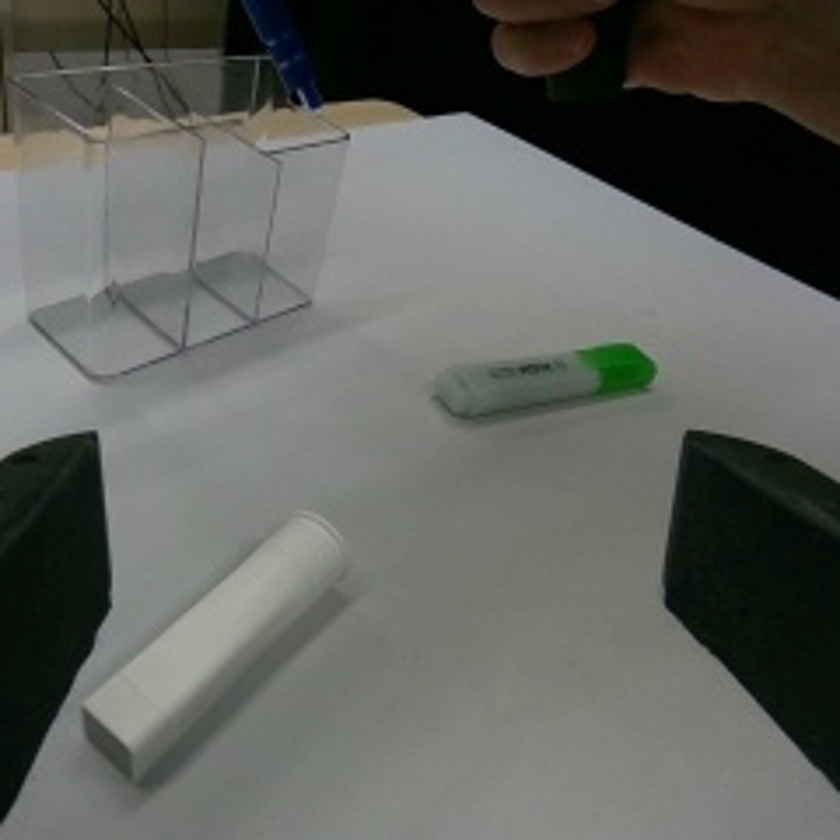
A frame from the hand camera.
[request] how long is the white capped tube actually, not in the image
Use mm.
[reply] ~89 millimetres
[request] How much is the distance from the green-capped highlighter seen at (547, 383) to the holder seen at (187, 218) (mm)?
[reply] ~175 millimetres
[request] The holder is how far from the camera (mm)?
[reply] ~286 millimetres
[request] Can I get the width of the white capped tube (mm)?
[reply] ~22 millimetres
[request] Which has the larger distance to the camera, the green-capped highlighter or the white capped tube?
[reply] the green-capped highlighter
